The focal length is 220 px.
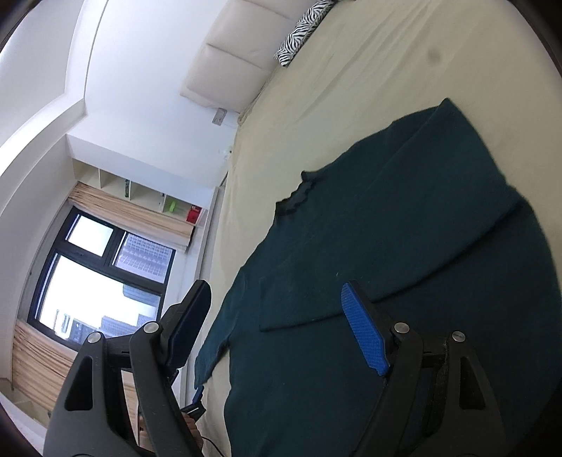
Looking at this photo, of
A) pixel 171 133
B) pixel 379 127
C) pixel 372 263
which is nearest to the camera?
pixel 372 263

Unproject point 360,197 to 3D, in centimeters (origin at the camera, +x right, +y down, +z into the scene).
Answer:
(11.6, -4.6, 28.0)

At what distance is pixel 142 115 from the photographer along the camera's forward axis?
5.975 ft

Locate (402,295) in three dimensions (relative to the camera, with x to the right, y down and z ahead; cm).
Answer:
(12.6, 6.4, 18.6)

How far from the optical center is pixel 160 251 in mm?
2533

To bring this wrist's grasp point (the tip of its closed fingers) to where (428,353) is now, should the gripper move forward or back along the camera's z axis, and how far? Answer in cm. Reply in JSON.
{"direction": "back", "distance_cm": 6.8}

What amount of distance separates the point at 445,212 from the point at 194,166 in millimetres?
2334

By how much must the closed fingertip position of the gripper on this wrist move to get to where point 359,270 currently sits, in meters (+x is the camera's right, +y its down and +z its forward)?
(0.099, 0.010, 0.113)

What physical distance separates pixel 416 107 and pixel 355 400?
0.390 metres

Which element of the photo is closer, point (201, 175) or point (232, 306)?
point (232, 306)

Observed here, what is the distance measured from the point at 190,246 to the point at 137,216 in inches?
31.54

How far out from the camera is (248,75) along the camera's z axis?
147.0 centimetres

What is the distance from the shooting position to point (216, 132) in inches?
82.36

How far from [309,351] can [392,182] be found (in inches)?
9.65

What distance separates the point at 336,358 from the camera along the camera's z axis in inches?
8.88

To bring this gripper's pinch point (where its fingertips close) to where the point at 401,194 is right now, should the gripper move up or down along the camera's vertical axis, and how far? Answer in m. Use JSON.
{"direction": "up", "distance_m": 0.079}

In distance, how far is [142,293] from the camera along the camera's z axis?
2188 millimetres

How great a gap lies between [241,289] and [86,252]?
267.7cm

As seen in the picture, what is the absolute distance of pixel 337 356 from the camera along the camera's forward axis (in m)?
0.226

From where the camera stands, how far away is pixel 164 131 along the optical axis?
2.015m

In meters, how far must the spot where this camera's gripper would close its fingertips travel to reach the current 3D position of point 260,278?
0.340

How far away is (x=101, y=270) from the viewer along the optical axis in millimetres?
2006

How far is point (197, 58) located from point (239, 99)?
1.865ft

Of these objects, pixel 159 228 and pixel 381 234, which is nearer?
pixel 381 234

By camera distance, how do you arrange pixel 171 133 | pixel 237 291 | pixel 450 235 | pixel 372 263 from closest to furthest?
pixel 450 235 < pixel 372 263 < pixel 237 291 < pixel 171 133

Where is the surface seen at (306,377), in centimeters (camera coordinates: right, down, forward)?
(4.3, 20.0, 25.3)

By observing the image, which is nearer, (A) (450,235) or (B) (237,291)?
(A) (450,235)
